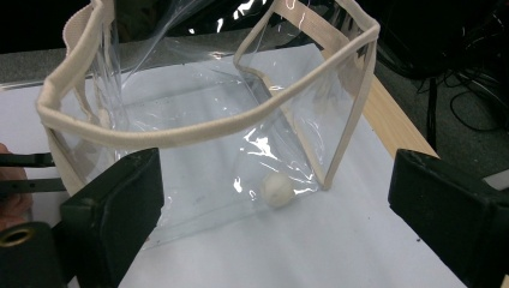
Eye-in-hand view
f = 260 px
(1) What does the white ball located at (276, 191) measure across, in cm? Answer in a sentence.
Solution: Edge to edge, the white ball located at (276, 191) spans 4.3 cm.
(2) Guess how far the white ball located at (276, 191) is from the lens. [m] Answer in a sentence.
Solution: From the viewpoint of this photo, the white ball located at (276, 191) is 0.324 m away.
